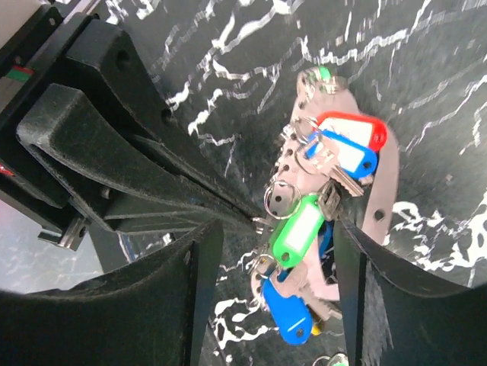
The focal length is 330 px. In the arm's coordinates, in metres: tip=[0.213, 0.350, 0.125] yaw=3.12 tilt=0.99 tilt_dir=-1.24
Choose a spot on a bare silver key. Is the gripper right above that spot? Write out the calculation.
Bare silver key: pixel (323, 164)
Spot straight below the gripper: (326, 217)
Gap right in the image ≈ -0.001 m
Gap up in the image ≈ 0.033 m
Image right, in the arm's axes = (cos(yaw), sin(yaw)) = (cos(3.12), sin(3.12)) = (-1.000, 0.022)
Image up, in the arm's axes = (-sin(yaw), cos(yaw)) = (-0.022, -1.000)
Move = gap right × image right + gap up × image up = -0.001 × (-1.000, 0.022) + 0.033 × (-0.022, -1.000) = (0.000, -0.033) m
New position = tip + move = (0.213, 0.350) + (0.000, -0.033) = (0.213, 0.317) m
Distance to move = √(0.000² + (-0.033)²) = 0.033 m
Lined up (within 0.02 m)? 0.033 ≥ 0.02, so no
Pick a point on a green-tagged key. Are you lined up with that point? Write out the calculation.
Green-tagged key: pixel (294, 235)
Spot straight below the gripper: (326, 217)
Gap right in the image ≈ -0.016 m
Gap up in the image ≈ -0.010 m
Image right, in the arm's axes = (cos(yaw), sin(yaw)) = (cos(3.12), sin(3.12)) = (-1.000, 0.022)
Image up, in the arm's axes = (-sin(yaw), cos(yaw)) = (-0.022, -1.000)
Move = gap right × image right + gap up × image up = -0.016 × (-1.000, 0.022) + (-0.010) × (-0.022, -1.000) = (0.016, 0.010) m
New position = tip + move = (0.213, 0.350) + (0.016, 0.010) = (0.229, 0.360) m
Distance to move = √(0.016² + 0.010²) = 0.019 m
Lined up (within 0.02 m)? 0.019 < 0.02, so yes
